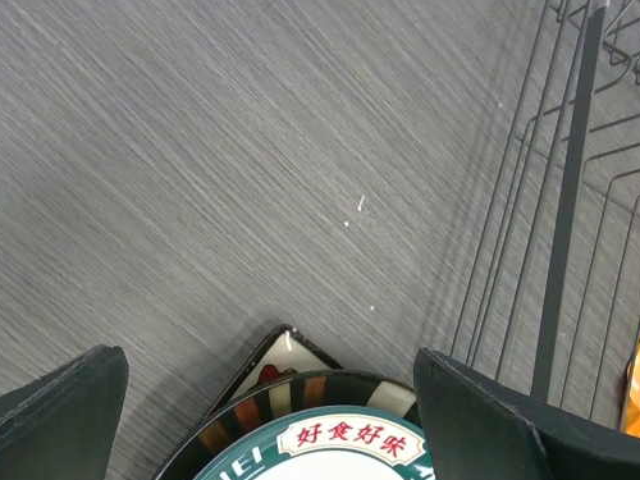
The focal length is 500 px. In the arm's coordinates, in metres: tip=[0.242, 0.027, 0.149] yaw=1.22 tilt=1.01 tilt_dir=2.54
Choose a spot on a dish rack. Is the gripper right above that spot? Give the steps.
Dish rack: pixel (584, 231)
Where the gripper would land: (180, 349)
Offset right in the image ≈ 0.313 m
Offset up in the image ≈ 0.089 m
Image right, in the arm's axes = (cos(yaw), sin(yaw)) = (cos(1.22), sin(1.22)) = (0.344, 0.939)
Image up, in the arm's axes = (-sin(yaw), cos(yaw)) = (-0.939, 0.344)
Move = offset right * image right + offset up * image up = 0.313 * (0.344, 0.939) + 0.089 * (-0.939, 0.344) = (0.024, 0.325) m
Goal = tip + move = (0.242, 0.027) + (0.024, 0.325) = (0.266, 0.352) m
Length of the move = sqrt(0.024^2 + 0.325^2) = 0.326 m
Lined up (within 0.02 m)? 0.326 >= 0.02, so no
